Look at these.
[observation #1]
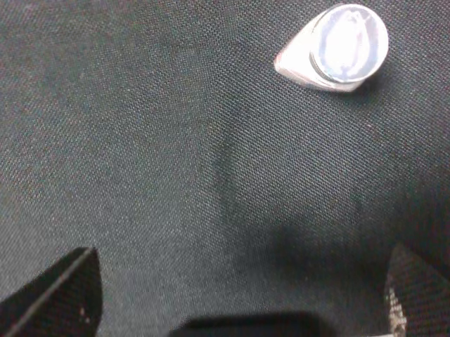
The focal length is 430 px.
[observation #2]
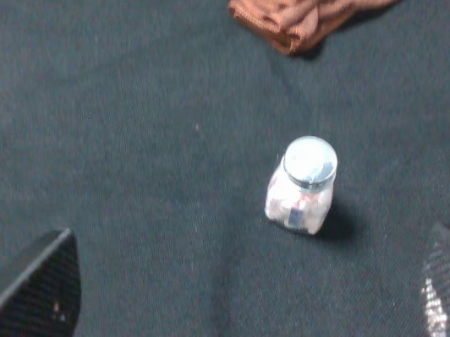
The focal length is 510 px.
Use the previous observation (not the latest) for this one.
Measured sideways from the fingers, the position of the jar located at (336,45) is 1.6 inches to the right.
